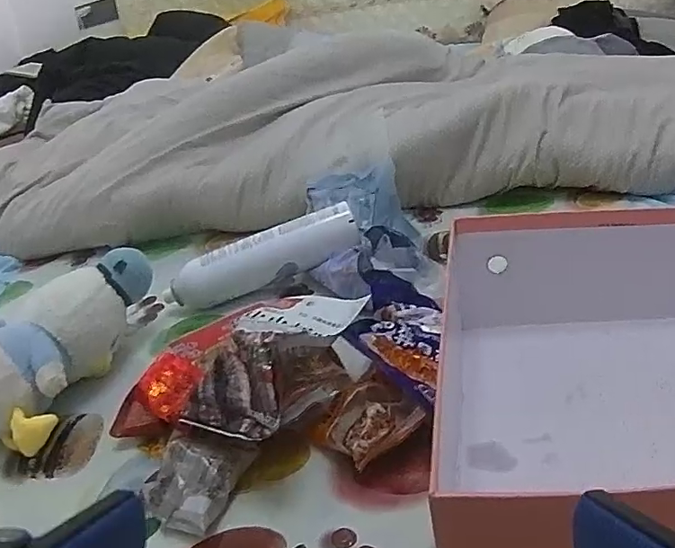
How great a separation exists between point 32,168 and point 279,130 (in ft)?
1.64

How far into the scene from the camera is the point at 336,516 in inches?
18.03

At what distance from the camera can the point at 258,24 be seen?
132.0 centimetres

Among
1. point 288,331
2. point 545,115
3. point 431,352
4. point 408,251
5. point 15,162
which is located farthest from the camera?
point 15,162

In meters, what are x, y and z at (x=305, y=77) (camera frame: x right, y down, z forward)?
(-0.052, -0.310, 1.022)

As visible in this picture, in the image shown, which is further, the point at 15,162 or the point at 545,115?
the point at 15,162

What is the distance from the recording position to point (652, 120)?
831 millimetres

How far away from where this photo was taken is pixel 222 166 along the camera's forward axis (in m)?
0.92

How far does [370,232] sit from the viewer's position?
74.0 centimetres

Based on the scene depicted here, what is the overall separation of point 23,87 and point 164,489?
74.00 inches

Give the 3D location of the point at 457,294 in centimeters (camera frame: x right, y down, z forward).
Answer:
(10.6, 1.7, 58.5)

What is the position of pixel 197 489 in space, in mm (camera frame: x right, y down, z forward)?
(-107, 160, 476)

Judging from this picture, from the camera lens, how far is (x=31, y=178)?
1078 millimetres

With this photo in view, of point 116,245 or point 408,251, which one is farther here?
point 116,245

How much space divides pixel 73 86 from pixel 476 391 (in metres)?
1.47

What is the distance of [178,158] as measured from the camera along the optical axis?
3.058ft

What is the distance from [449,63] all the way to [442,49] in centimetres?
3.5

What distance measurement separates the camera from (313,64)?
103.6cm

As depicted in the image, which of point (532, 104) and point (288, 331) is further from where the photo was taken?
point (532, 104)

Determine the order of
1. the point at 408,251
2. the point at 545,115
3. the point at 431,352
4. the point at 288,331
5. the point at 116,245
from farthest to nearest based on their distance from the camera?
the point at 116,245
the point at 545,115
the point at 408,251
the point at 431,352
the point at 288,331

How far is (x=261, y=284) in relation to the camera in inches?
29.40

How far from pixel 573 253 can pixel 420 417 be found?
218 millimetres

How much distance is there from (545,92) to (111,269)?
62.0cm
